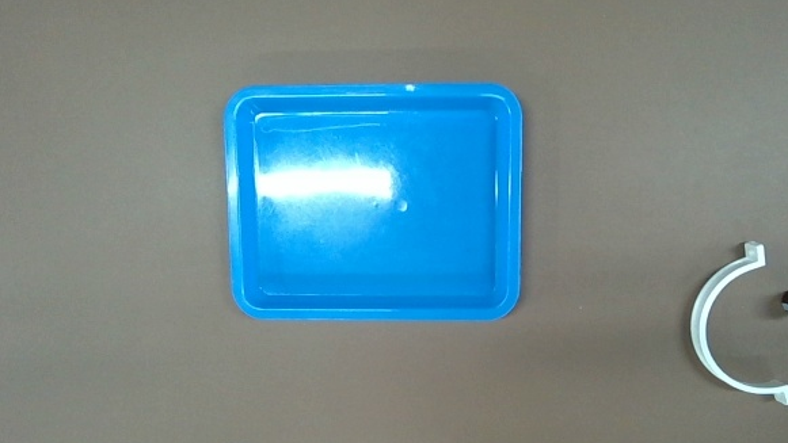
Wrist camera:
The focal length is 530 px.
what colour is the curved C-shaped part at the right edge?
The curved part is white.

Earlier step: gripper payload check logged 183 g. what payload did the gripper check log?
The gripper check logged 183 g.

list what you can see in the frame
There's a blue tray, a white curved clip-like part and a bit of something dark at the right edge, all against a brown surface.

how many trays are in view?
Just one.

width of the blue tray at (244, 206)? Answer in inches.
13.1 inches

